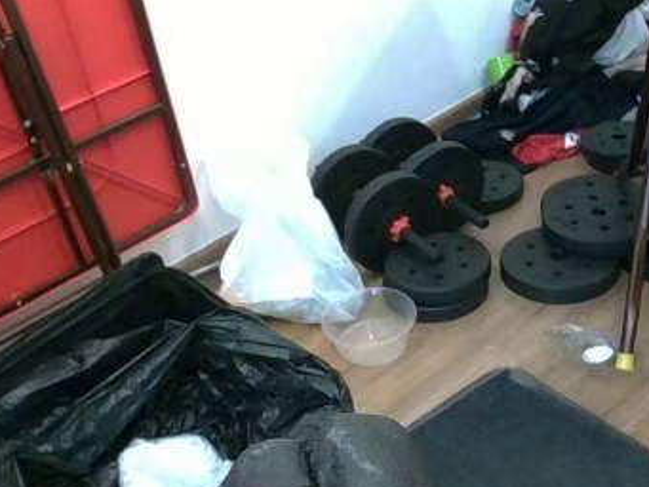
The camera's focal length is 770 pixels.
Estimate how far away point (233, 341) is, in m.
1.005
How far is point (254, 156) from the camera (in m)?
1.387
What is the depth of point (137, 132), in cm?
126.0
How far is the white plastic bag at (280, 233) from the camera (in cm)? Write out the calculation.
Actual size ≈ 30.9 cm
Opposite edges: (265, 152), (298, 320)
Apparent size = sqrt((298 - 265)^2 + (320 - 152)^2) = 171 px
Depth = focal length * actual size / apparent size = 770 * 30.9 / 171 = 139.1 cm
